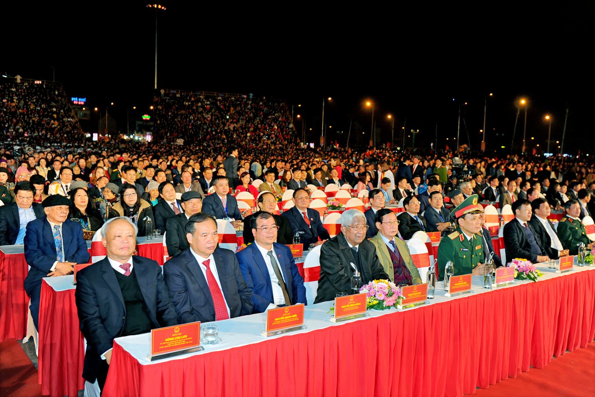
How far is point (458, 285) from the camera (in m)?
3.809
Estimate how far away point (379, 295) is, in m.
3.316
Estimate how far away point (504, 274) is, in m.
4.129
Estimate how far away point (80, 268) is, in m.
3.717
